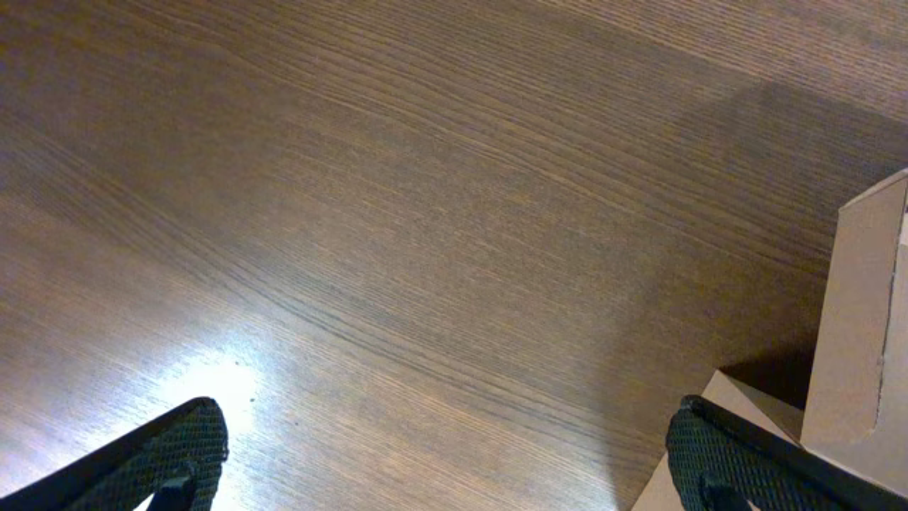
**Question:** Which side of the fingers is the box at [856, 413] on, and how far over?
A) 16.5 centimetres to the right
B) 16.5 centimetres to the left
**Answer:** A

**Question:** camera to the box at [856, 413] distance pls
A) 10.2 centimetres
B) 18.7 centimetres
**Answer:** B

